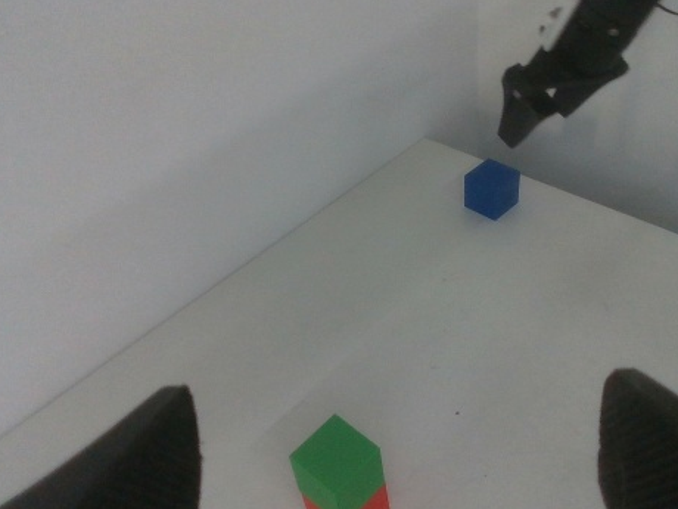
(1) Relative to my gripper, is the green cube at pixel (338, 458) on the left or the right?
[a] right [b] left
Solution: b
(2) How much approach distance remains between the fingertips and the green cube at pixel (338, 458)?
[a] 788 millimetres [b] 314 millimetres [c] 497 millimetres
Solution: b
